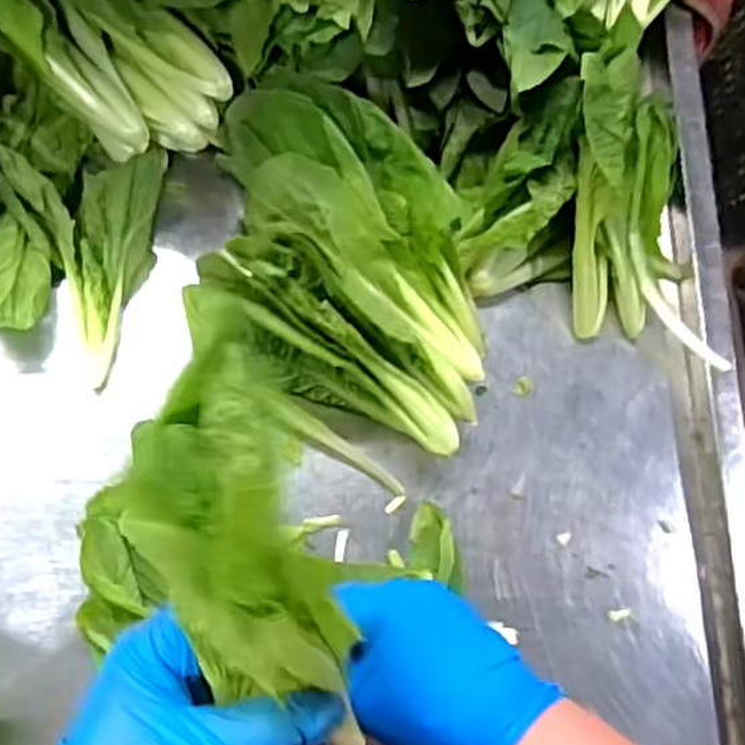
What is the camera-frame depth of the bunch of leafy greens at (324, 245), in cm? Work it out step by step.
Opposite edges: (227, 114), (476, 417)
True span across the view ≈ 23.0 cm
Apparent span = √((476 − 227)² + (417 − 114)²) = 392 px
Focal length ≈ 810 px
Depth = focal length × true span ÷ apparent span = 810 × 23.0 ÷ 392 = 47.5 cm
